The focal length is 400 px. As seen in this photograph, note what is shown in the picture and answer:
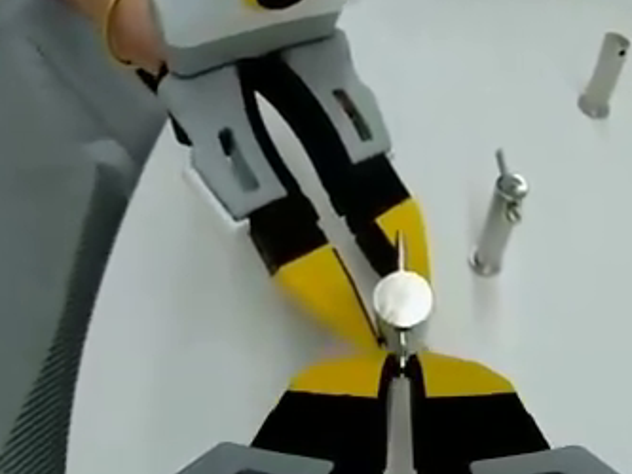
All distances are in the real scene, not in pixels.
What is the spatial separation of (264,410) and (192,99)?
0.449 ft

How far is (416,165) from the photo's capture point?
238 mm

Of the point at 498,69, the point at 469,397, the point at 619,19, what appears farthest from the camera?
the point at 619,19

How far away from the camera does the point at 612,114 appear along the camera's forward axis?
9.21 inches

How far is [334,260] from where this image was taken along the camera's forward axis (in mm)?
143

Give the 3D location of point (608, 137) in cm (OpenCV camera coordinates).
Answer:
(20.6, -6.6, 22.4)

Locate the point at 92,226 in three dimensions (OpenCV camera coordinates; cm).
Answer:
(-17.0, -0.2, 27.0)

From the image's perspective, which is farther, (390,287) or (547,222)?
(547,222)

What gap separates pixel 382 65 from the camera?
301 millimetres

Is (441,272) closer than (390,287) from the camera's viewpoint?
No

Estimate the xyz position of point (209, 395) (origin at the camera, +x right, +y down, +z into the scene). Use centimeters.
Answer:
(-5.4, 7.8, 18.3)

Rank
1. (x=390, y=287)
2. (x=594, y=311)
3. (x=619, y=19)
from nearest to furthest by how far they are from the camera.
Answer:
1. (x=390, y=287)
2. (x=594, y=311)
3. (x=619, y=19)

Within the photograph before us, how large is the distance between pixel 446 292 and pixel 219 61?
148mm

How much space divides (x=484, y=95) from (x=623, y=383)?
219mm

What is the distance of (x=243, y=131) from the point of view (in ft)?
0.46

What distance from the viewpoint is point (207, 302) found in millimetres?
211

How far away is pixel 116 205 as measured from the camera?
0.29 metres

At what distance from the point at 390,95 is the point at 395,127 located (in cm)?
3.6

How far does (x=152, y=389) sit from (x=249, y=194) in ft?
0.41

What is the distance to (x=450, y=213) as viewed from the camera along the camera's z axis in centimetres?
21.5

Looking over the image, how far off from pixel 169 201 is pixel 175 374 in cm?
11.4

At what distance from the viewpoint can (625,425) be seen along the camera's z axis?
13.3 centimetres
